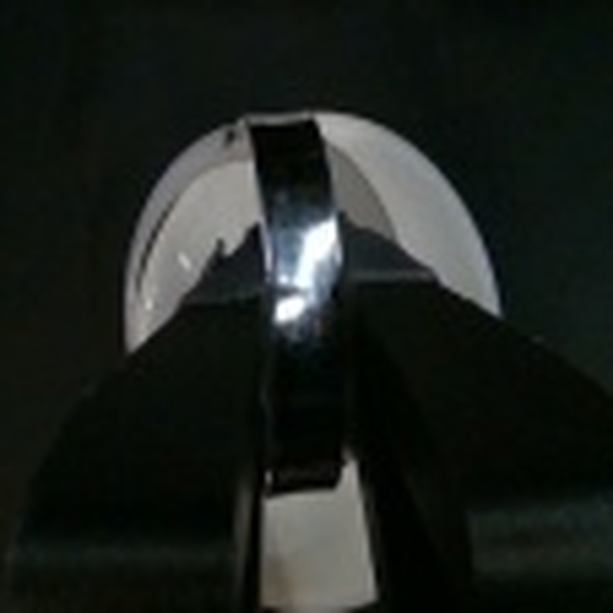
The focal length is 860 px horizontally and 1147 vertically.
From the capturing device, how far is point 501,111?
22.9 centimetres

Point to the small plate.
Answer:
(176, 252)

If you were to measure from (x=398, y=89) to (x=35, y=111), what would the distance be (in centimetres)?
11.1

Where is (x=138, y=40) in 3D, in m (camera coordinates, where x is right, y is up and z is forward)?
(-0.051, 0.060, 0.252)

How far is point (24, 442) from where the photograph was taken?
9.46 inches

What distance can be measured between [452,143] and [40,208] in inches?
4.74

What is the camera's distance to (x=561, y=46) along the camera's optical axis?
0.749ft

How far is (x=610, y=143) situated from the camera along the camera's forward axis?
22.3 cm

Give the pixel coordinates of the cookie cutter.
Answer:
(284, 235)

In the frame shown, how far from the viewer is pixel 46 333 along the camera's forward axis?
0.797 ft

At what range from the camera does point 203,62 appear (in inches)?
9.71

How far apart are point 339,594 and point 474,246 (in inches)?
2.87

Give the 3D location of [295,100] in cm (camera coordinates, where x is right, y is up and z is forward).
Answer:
(-0.3, 4.4, 24.1)

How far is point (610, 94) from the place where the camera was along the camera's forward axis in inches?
8.84

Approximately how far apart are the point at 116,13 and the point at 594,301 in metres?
0.150

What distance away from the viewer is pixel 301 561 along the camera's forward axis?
0.219 meters
